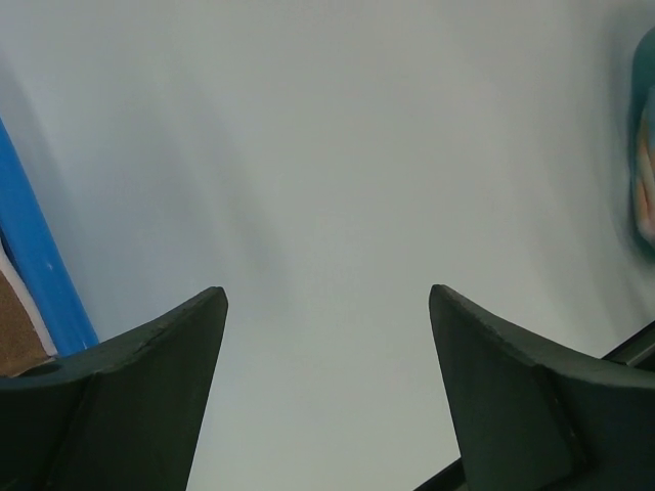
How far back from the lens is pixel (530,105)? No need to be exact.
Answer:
45 cm
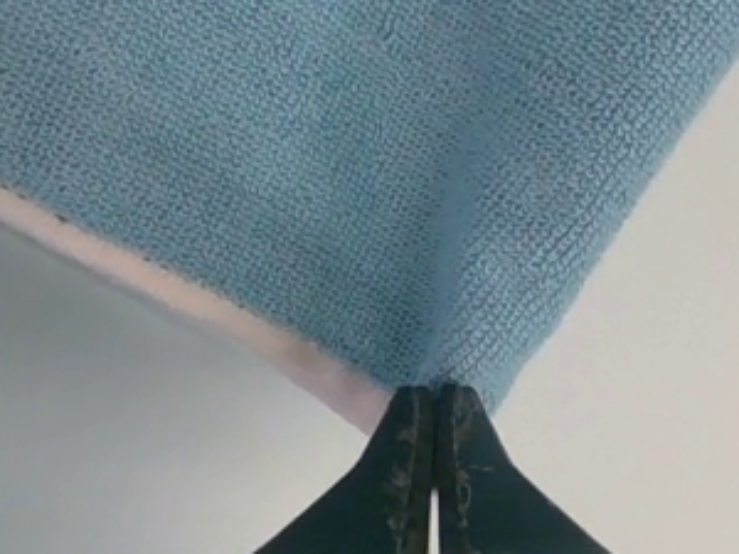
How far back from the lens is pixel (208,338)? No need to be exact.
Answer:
18 cm
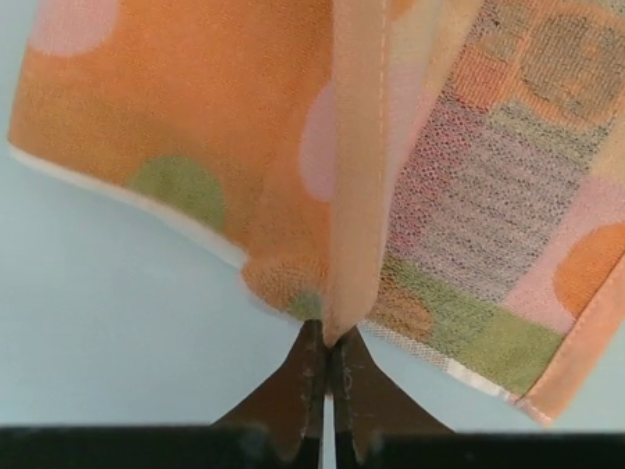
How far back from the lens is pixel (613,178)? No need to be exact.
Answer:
19 cm
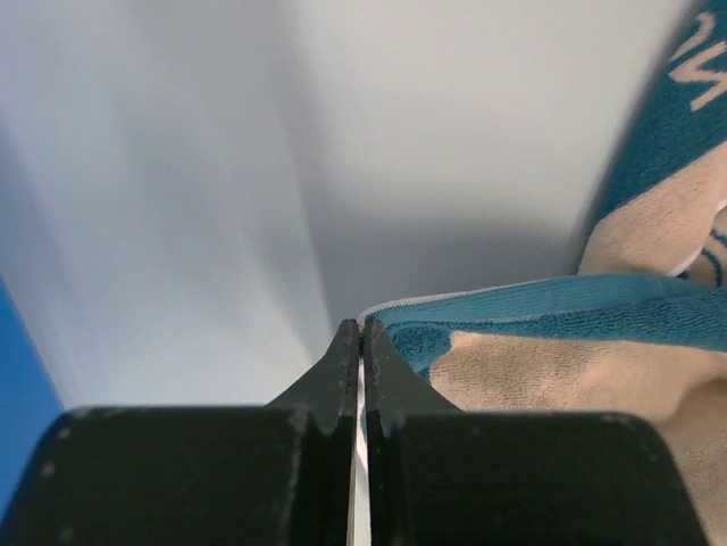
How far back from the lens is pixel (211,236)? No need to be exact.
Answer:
21 cm
